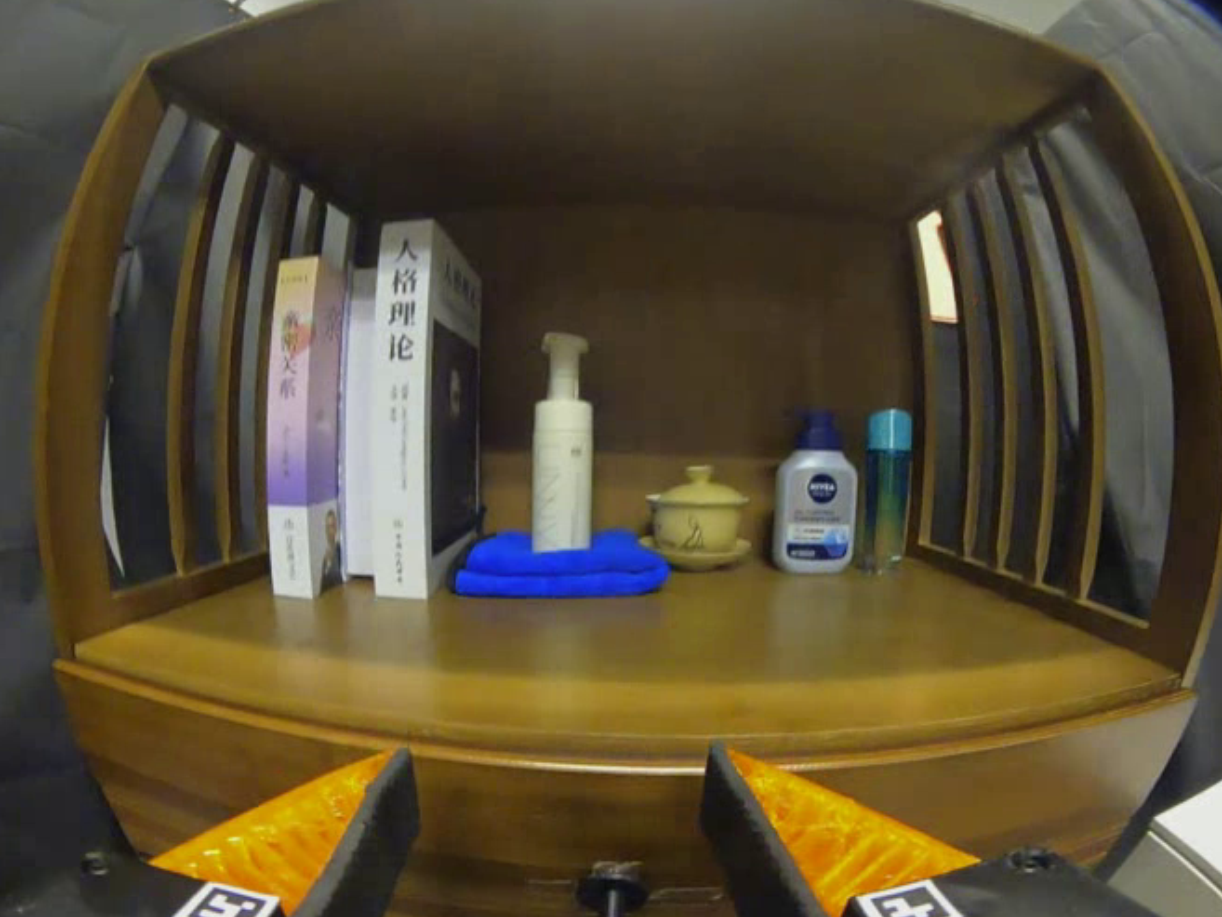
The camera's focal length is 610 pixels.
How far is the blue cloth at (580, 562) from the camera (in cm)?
38.0
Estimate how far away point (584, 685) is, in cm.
23.8
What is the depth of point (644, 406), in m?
0.52
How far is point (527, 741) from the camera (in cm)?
19.5
